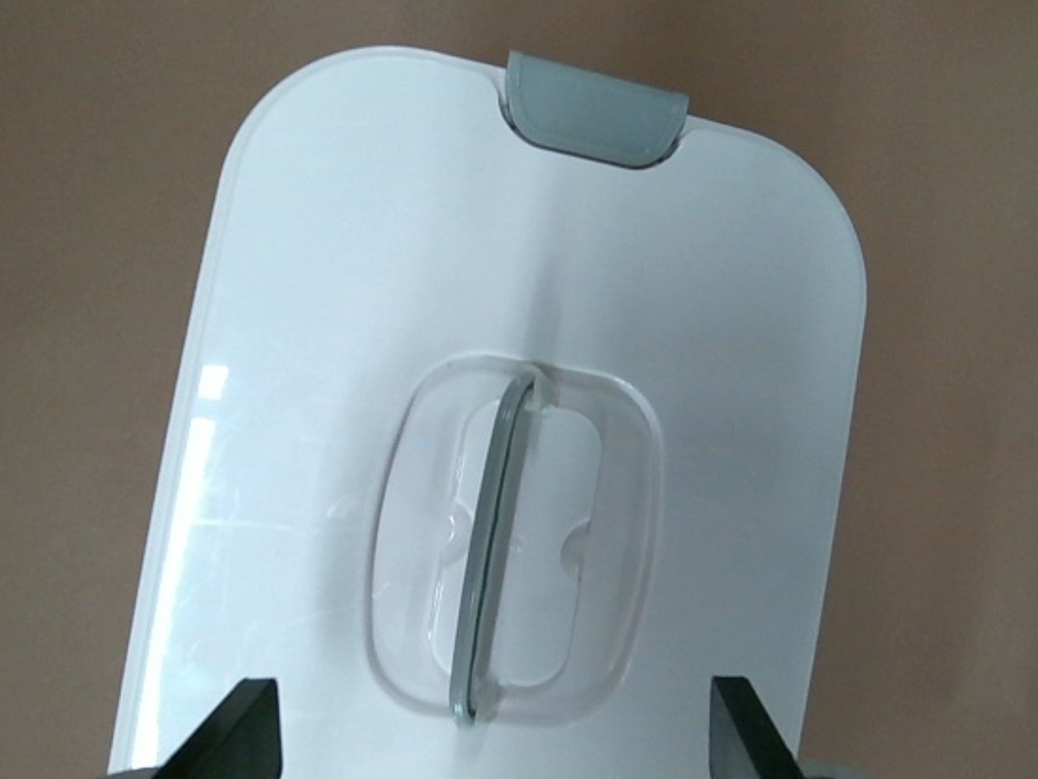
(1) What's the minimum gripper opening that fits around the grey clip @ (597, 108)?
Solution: ~3.3 cm.
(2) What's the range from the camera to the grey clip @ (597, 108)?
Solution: ~26.1 cm.
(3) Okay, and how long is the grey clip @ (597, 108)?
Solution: ~6.5 cm.
